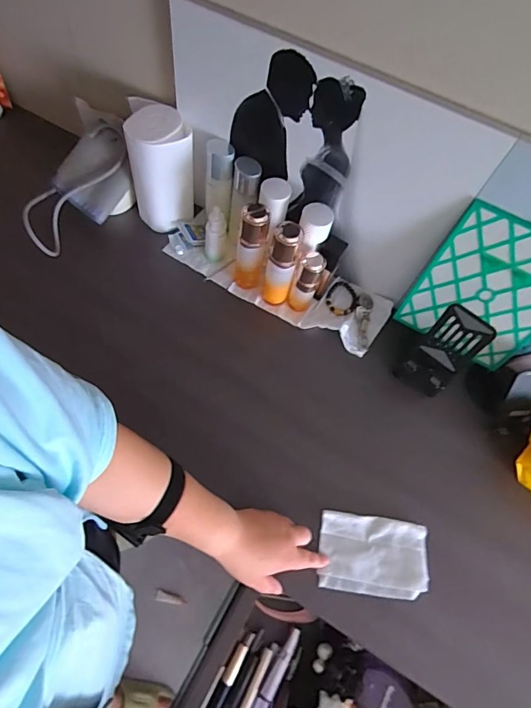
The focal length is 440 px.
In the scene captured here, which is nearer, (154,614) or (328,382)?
(328,382)

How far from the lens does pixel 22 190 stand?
2.906 ft

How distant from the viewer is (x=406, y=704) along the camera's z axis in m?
0.607

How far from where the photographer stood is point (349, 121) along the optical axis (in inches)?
21.21

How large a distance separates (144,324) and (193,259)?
0.148 metres

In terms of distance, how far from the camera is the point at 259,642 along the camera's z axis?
630mm

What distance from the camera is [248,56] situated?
1.794 ft

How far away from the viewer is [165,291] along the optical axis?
0.737 m

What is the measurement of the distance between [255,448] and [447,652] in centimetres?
33.8

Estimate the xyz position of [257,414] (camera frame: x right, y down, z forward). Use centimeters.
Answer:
(-1.3, 9.0, 66.9)

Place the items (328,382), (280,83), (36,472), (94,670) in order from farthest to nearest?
1. (328,382)
2. (280,83)
3. (94,670)
4. (36,472)

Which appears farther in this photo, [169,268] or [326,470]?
[169,268]

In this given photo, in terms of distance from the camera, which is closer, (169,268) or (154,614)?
(169,268)

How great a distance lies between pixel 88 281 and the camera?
71.4 cm

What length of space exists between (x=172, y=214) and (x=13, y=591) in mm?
625

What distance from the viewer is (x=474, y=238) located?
22.51 inches

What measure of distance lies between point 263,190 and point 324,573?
1.773 feet

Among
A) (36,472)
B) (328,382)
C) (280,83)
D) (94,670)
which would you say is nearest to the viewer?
(36,472)

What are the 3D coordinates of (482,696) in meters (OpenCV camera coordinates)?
(0.255, 0.402, 0.555)

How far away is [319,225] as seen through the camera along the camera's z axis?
62.2 cm

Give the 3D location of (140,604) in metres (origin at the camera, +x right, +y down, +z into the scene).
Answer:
(-0.356, 0.708, 1.272)

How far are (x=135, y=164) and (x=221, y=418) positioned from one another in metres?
0.408

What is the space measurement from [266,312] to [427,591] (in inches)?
17.61
